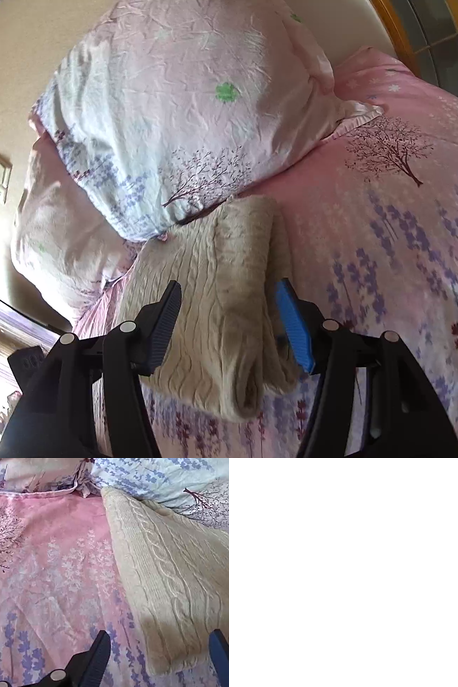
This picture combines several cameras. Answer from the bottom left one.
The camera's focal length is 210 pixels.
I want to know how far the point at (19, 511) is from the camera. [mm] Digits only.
227

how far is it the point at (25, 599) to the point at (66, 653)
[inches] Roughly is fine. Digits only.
2

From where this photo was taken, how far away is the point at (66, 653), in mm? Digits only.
143

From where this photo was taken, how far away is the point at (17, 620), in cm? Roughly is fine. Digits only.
14

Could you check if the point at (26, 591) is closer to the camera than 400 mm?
Yes.

